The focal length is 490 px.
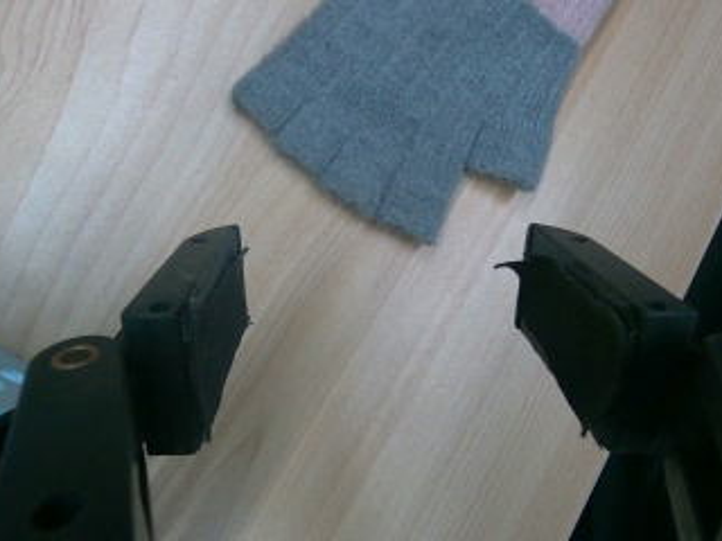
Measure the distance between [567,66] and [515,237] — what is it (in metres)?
0.08

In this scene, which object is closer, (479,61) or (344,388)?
(344,388)

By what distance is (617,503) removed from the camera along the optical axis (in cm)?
19.9

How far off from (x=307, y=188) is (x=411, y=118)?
5.0 cm

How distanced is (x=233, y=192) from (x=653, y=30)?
0.20 m

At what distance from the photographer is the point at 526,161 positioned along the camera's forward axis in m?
0.20

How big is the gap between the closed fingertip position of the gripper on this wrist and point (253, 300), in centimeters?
8.3

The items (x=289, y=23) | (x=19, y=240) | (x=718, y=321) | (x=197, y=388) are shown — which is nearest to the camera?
(x=197, y=388)

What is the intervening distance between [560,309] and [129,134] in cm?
15.7

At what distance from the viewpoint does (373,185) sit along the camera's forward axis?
187 mm

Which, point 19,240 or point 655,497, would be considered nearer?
point 19,240

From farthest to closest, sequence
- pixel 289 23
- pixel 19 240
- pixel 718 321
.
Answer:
pixel 718 321 > pixel 289 23 > pixel 19 240

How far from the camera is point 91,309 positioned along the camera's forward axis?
0.549 ft

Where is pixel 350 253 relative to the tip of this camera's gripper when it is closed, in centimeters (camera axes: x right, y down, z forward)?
(-0.6, -0.2, 7.8)

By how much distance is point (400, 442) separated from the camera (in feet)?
0.60

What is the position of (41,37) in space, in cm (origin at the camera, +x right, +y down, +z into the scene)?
(-11.5, -8.4, 17.2)

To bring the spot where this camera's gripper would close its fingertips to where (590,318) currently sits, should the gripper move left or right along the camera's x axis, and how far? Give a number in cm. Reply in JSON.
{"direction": "right", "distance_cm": 3.7}

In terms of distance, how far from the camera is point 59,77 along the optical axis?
172 mm

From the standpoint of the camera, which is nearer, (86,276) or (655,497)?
(86,276)

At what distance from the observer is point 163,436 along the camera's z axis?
7.9 centimetres

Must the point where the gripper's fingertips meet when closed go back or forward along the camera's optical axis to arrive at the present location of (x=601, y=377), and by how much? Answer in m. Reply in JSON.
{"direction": "back", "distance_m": 0.027}

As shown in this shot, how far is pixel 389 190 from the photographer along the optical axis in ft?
0.62

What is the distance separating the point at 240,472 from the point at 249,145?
0.389ft

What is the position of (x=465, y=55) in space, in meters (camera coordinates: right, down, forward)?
(0.043, -0.088, 0.200)

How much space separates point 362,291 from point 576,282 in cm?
10.4

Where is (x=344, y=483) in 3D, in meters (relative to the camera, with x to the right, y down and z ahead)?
(-0.006, 0.078, 0.178)

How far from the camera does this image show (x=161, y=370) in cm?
7.5
